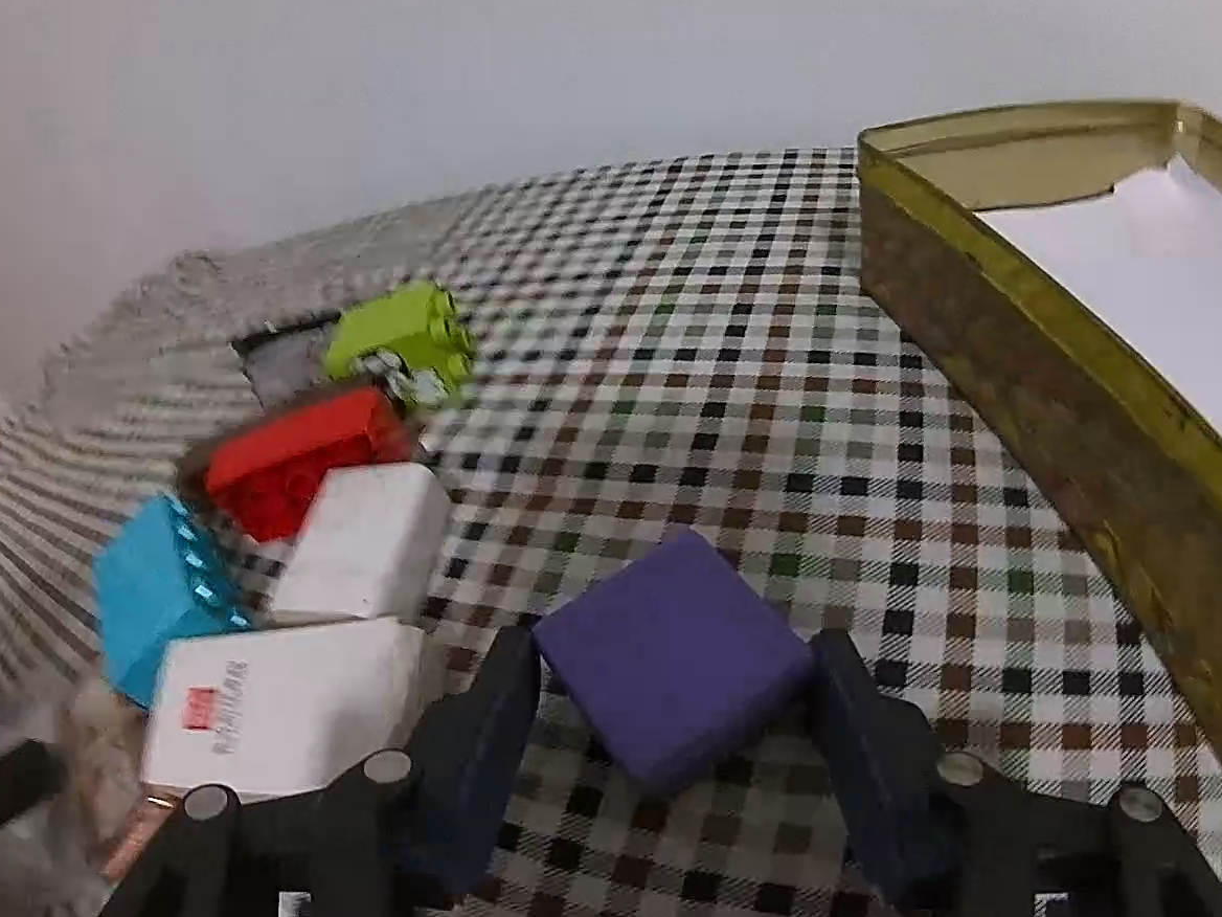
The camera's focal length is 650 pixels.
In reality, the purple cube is 0.037 m wide.
